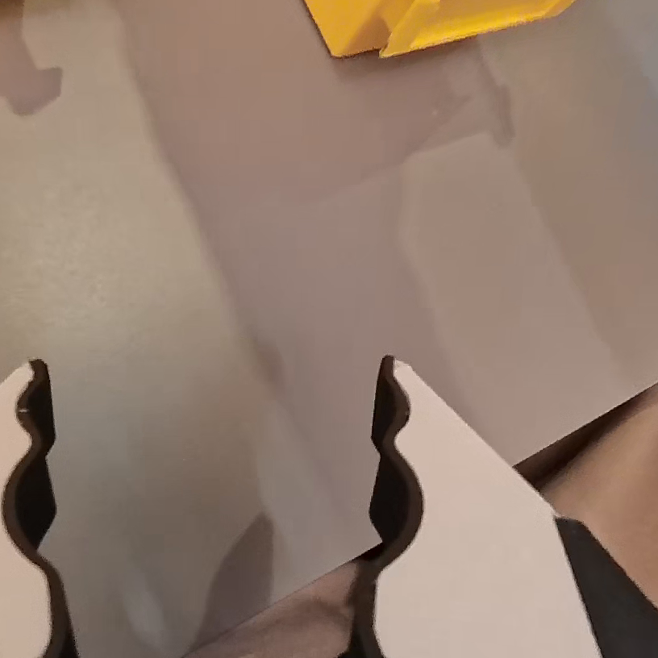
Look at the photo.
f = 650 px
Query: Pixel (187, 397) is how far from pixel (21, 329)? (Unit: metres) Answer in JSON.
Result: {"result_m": 0.052}
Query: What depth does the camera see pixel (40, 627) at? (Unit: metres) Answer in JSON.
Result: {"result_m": 0.066}
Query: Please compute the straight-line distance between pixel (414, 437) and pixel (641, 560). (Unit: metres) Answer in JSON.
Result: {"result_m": 0.278}
